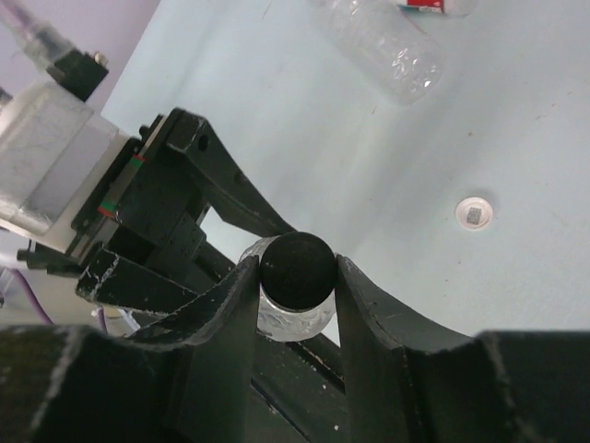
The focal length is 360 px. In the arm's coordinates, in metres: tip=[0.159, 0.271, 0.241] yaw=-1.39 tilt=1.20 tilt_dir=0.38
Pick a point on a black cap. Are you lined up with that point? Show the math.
Black cap: at (298, 263)
Spot straight below the gripper: (296, 264)
Offset right in the picture ~ 0.007 m
Offset up in the picture ~ -0.001 m
Picture right, in the arm's axes = (cos(yaw), sin(yaw)) = (cos(-1.39), sin(-1.39)) = (0.180, -0.984)
Picture up, in the arm's axes = (-sin(yaw), cos(yaw)) = (0.984, 0.180)
Move = offset right * picture right + offset up * picture up = 0.007 * (0.180, -0.984) + (-0.001) * (0.984, 0.180) = (0.000, -0.007) m
Goal = tip + move = (0.159, 0.271) + (0.000, -0.007) = (0.159, 0.264) m
Distance to move = sqrt(0.000**2 + (-0.007)**2) = 0.007 m
Lined up (within 0.02 m)? 0.007 < 0.02, so yes
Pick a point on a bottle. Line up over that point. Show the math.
Bottle: at (371, 29)
Spot straight below the gripper: (296, 264)
Offset right in the picture ~ -0.015 m (as if seen from straight overhead; perspective puts the point's pixel right of the landing spot)
Offset up in the picture ~ 0.303 m
Picture right, in the arm's axes = (cos(yaw), sin(yaw)) = (cos(-1.39), sin(-1.39)) = (0.180, -0.984)
Picture up, in the arm's axes = (-sin(yaw), cos(yaw)) = (0.984, 0.180)
Move = offset right * picture right + offset up * picture up = -0.015 * (0.180, -0.984) + 0.303 * (0.984, 0.180) = (0.295, 0.069) m
Goal = tip + move = (0.159, 0.271) + (0.295, 0.069) = (0.454, 0.340) m
Distance to move = sqrt(0.295**2 + 0.069**2) = 0.303 m
Lined up before moving (within 0.02 m)? 0.303 >= 0.02, so no
